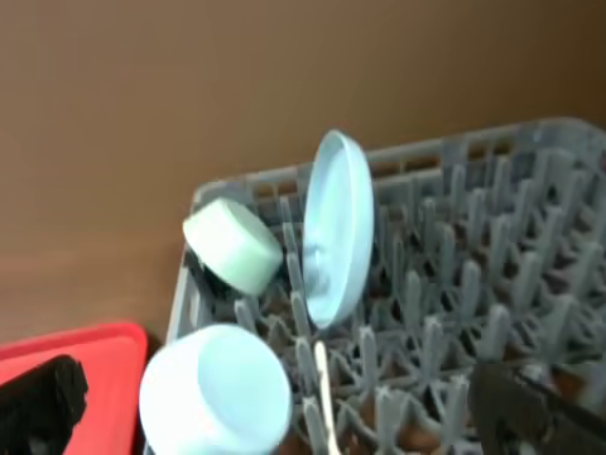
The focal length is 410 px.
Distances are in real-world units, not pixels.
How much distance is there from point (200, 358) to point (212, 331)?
28 millimetres

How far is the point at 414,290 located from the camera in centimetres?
37.7

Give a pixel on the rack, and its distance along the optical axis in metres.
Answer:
[532,240], 0.481 metres

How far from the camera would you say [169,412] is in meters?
0.267

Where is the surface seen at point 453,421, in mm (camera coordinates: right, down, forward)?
(113, 146, 314)

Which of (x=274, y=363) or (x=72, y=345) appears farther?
(x=72, y=345)

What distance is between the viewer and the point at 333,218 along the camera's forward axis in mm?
448

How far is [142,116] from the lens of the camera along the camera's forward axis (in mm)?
526

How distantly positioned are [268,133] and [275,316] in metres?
0.256

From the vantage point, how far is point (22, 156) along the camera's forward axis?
54.0cm

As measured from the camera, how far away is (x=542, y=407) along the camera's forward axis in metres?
0.074

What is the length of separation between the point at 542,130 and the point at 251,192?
37.6 cm

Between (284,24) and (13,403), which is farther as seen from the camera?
(284,24)

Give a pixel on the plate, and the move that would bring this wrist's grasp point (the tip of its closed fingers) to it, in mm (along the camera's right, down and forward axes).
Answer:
[336, 228], offset (42, -34, 347)

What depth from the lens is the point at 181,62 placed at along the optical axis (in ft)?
1.607

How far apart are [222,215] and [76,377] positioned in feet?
1.072

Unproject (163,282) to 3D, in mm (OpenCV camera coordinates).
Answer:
(-190, 74, 544)

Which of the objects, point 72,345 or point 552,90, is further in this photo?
point 552,90

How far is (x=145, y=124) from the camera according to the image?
0.532 metres
